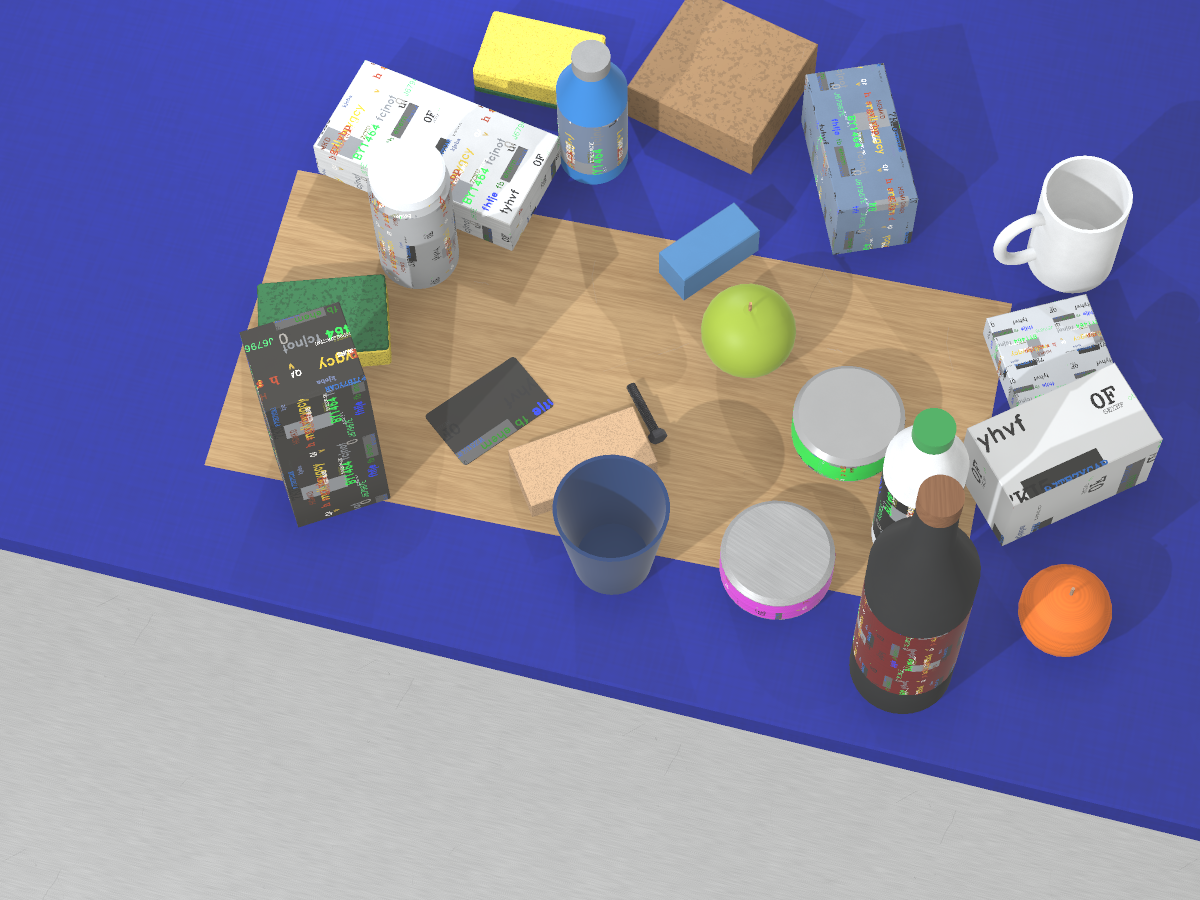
The cup near (611, 521) sits 6.7 feet from the camera.
From where the picture was taken, the spot at (430, 139) is about 7.0 feet away.
Seen from the camera, the bolt near (646, 415) lies at a depth of 6.8 feet.
The picture puts the can near (777, 560) at a depth of 6.5 feet.
The picture puts the spot at (447, 220) at a depth of 6.8 feet.
